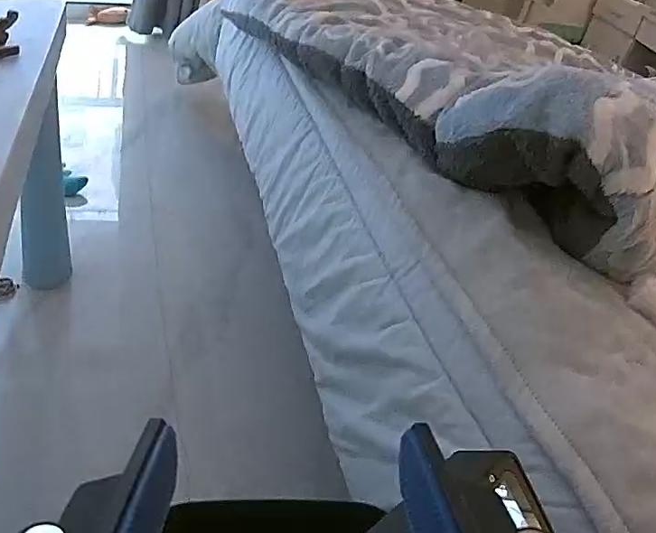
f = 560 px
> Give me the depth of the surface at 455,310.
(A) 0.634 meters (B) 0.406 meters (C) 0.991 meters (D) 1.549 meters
B
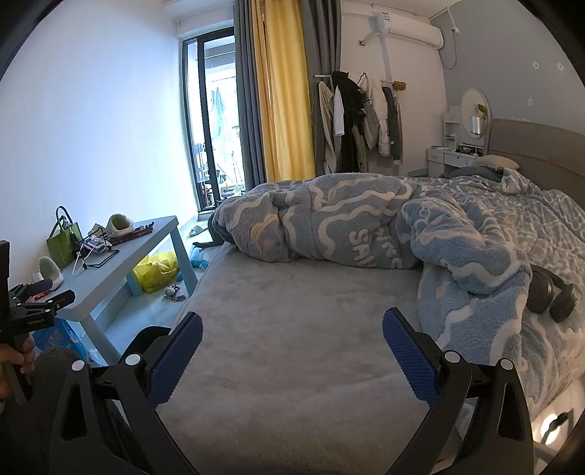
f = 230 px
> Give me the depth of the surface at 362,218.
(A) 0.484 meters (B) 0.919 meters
A
